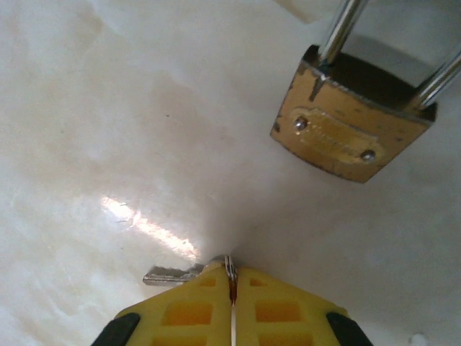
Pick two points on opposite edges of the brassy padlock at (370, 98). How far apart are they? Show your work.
Real span: about 2.9 cm
Endpoints: (300, 62), (427, 128)
Apparent span = sqrt((427 - 300)^2 + (128 - 62)^2) = 143 px
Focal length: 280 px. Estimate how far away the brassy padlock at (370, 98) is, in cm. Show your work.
Distance = focal length * real span / apparent span = 280 * 2.9 / 143 = 5.7 cm
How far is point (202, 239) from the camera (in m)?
0.10
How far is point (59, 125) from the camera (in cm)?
9.8
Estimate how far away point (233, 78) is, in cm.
8.6
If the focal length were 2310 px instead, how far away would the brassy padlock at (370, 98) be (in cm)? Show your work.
Distance = focal length * real span / apparent span = 2310 * 2.9 / 143 = 46.8 cm
